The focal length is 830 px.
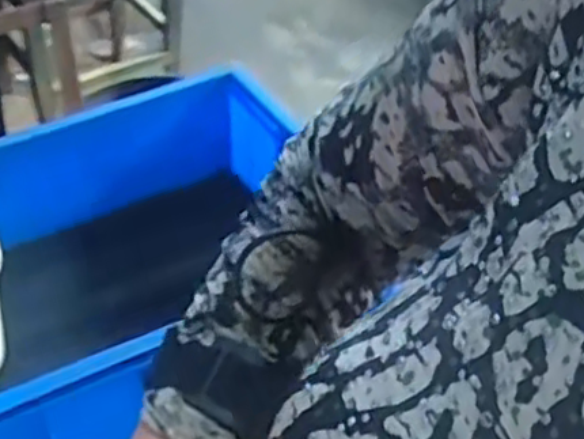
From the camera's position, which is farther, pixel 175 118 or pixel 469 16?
pixel 175 118

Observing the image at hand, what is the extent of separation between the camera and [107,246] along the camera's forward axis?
0.927m

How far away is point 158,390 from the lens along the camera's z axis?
0.373 metres

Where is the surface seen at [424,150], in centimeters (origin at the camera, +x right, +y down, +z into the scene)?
(5.0, -2.6, 32.1)

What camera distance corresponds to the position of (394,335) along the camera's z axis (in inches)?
9.96

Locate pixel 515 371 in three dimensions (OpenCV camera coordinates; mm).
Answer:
(56, 38, 211)

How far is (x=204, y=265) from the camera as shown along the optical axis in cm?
93.7

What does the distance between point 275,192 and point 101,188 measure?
0.600 metres

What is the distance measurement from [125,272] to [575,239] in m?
0.728

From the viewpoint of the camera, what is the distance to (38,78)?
6.859 feet

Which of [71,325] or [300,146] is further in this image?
[71,325]

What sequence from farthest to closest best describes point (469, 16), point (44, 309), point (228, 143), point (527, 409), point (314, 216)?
point (228, 143) > point (44, 309) > point (314, 216) > point (469, 16) > point (527, 409)

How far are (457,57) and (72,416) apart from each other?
1.530 ft

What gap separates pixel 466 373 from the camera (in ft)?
0.731

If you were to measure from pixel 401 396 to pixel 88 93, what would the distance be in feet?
6.671

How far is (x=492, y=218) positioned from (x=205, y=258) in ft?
2.340

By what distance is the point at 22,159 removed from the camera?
87.5 centimetres

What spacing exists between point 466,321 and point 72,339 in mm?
696

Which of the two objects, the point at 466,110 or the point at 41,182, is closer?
the point at 466,110

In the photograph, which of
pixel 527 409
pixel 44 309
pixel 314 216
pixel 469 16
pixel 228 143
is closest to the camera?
pixel 527 409

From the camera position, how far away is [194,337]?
384mm

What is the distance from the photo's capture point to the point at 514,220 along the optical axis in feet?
0.771

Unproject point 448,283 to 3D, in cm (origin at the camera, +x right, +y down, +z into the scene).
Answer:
(4.6, 1.9, 24.9)
